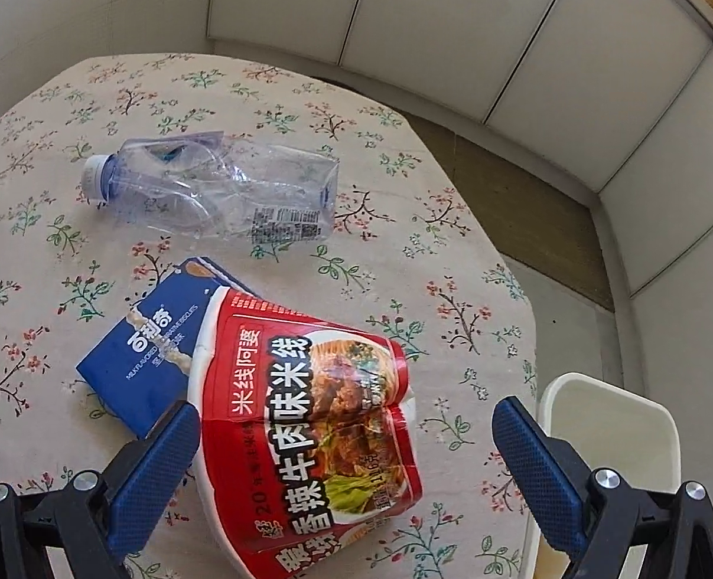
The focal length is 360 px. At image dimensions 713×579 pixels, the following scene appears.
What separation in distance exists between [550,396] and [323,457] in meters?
0.181

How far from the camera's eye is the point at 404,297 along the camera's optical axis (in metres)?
0.240

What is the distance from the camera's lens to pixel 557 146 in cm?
80.5

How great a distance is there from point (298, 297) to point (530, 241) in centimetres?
69.2

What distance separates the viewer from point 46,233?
187mm

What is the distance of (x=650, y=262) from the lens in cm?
60.2

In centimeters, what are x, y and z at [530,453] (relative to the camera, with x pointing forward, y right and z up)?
(8.0, 4.6, -4.2)

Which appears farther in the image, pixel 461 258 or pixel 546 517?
pixel 461 258

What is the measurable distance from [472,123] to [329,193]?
80.9 centimetres

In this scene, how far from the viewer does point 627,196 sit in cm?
72.9

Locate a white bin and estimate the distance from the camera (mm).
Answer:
(622, 429), 286 mm

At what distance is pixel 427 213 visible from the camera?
305 millimetres

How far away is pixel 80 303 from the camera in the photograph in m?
0.173

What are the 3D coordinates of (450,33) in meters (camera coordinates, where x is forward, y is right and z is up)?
(0.660, 0.217, 0.585)

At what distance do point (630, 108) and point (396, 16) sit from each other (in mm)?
613

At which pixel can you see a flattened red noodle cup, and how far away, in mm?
[313,438], 124 mm

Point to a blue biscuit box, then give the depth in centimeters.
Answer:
(142,350), 15.7 centimeters

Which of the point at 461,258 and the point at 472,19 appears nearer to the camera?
the point at 461,258

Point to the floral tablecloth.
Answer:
[0,267]

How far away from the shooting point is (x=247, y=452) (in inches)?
4.54

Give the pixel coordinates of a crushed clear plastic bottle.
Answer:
(218, 187)

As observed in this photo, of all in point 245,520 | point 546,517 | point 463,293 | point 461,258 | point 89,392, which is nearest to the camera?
point 546,517
